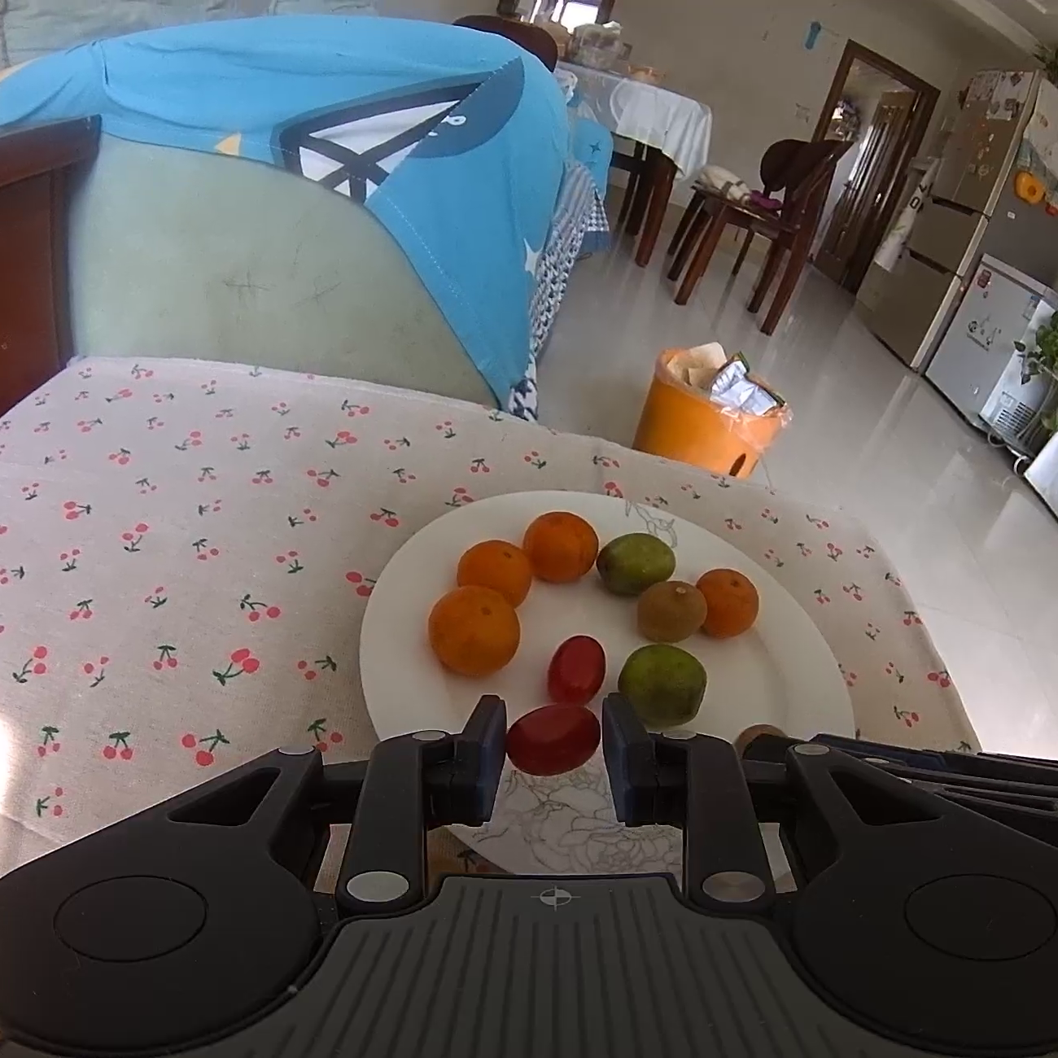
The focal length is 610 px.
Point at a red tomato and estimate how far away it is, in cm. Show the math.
Position in the image: (577, 670)
Endpoints: (548, 669), (605, 669)
Apparent span = 605 - 548 = 57 px
Real span ≈ 2.2 cm
Distance from the camera = focal length × real span / apparent span = 610 × 2.2 / 57 = 23.5 cm
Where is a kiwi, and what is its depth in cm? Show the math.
Position in the image: (671, 611)
Endpoints: (636, 611), (706, 611)
Apparent span = 706 - 636 = 70 px
Real span ≈ 3.0 cm
Distance from the camera = focal length × real span / apparent span = 610 × 3.0 / 70 = 26.1 cm
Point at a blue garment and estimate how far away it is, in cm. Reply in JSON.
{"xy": [360, 139], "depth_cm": 24.8}
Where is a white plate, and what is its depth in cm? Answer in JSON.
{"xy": [789, 652], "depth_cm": 26.5}
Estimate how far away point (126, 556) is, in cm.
21.5
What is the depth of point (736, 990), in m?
0.045
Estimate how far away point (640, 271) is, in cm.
219.6
